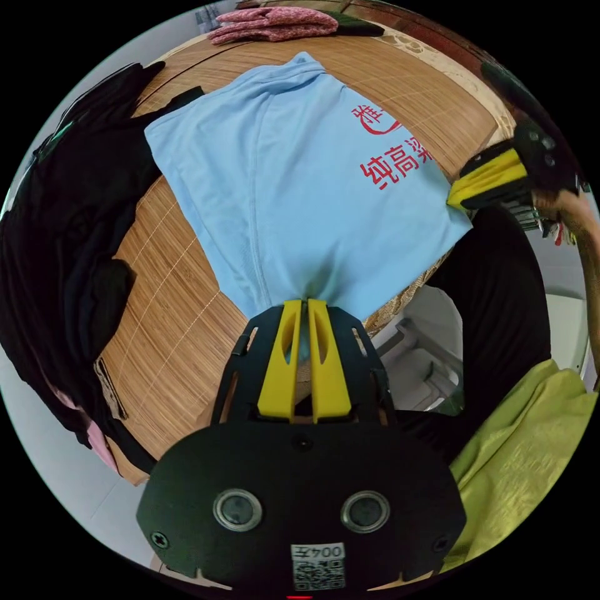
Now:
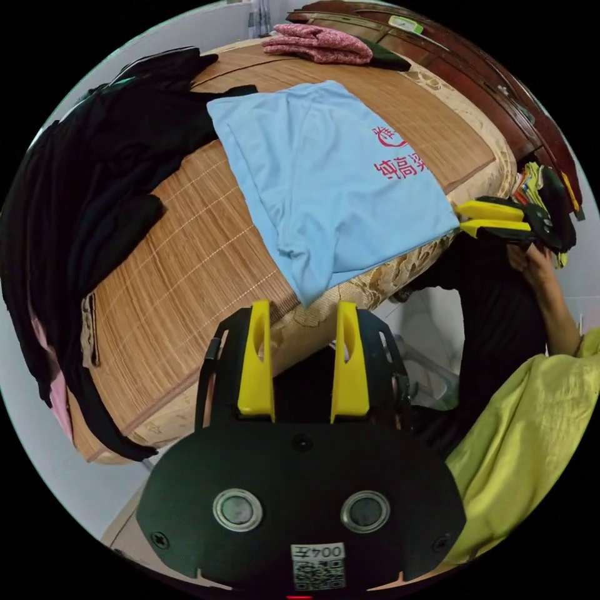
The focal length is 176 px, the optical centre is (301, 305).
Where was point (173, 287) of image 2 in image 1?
[167, 358]
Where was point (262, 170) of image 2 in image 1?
[216, 211]
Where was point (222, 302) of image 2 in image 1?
[215, 371]
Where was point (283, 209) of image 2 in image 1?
[247, 260]
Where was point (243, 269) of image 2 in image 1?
[225, 337]
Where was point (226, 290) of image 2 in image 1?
[215, 359]
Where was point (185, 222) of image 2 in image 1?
[156, 289]
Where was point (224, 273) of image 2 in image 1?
[208, 343]
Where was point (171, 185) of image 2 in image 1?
[132, 243]
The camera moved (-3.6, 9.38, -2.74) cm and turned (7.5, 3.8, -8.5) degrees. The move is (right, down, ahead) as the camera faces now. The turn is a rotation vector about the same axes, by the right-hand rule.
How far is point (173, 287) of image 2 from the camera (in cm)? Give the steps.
Same point in image 1: (167, 358)
Lens distortion: too large to triangulate
Estimated depth: about 20.3 cm
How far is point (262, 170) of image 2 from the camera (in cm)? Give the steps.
Same point in image 1: (216, 211)
Lens distortion: too large to triangulate
Estimated depth: about 20.1 cm
